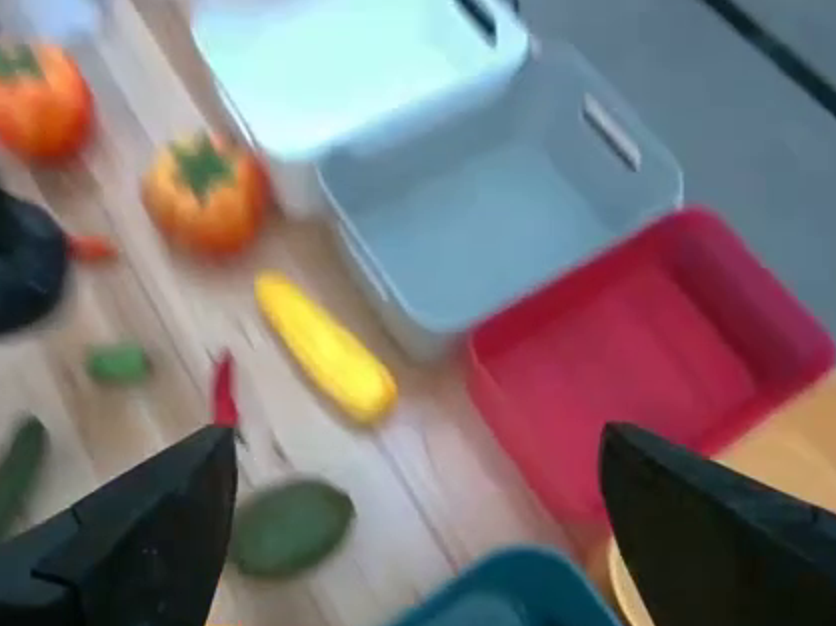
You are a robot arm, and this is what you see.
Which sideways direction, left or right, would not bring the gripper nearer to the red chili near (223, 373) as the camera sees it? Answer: right
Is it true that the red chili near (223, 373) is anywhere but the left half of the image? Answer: no
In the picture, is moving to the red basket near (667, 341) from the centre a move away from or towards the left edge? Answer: away from
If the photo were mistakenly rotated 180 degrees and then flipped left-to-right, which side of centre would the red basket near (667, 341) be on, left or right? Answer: right
